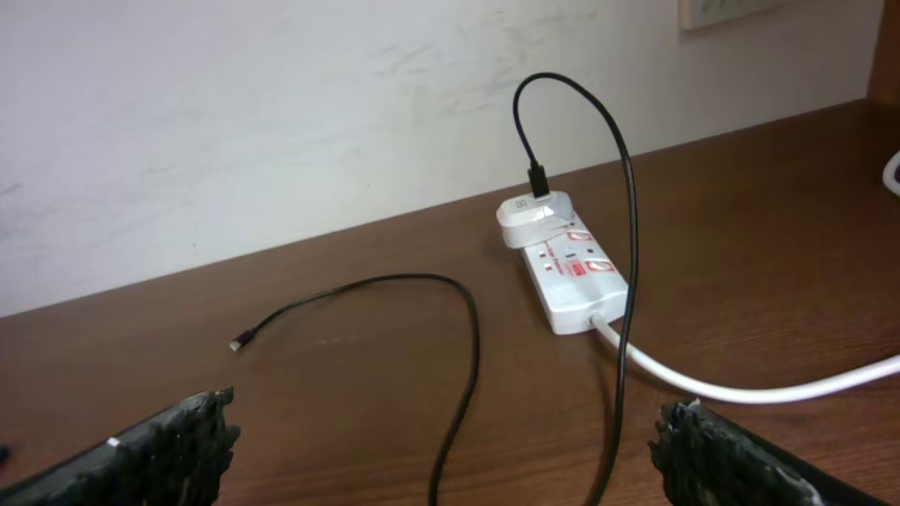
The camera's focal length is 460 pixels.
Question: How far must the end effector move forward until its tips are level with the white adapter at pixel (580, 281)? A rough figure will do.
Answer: It's 0.25 m.

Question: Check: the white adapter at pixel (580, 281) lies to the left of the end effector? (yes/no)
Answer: no

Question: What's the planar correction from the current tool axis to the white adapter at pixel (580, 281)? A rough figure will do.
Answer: It's 0.10 m right and 0.10 m down.

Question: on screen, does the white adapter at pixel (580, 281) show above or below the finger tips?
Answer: In the shot, the white adapter at pixel (580, 281) is above the finger tips.

